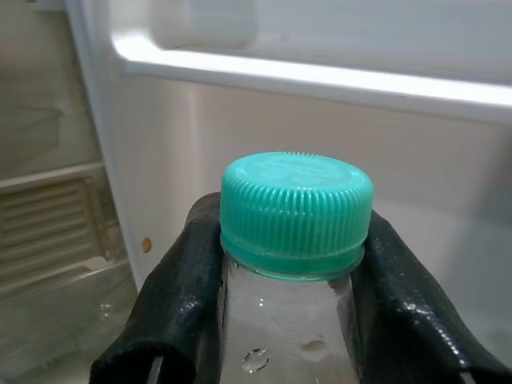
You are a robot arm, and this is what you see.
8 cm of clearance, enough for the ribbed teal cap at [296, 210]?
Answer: yes
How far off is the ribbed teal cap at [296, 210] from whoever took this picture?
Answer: roughly 58 mm
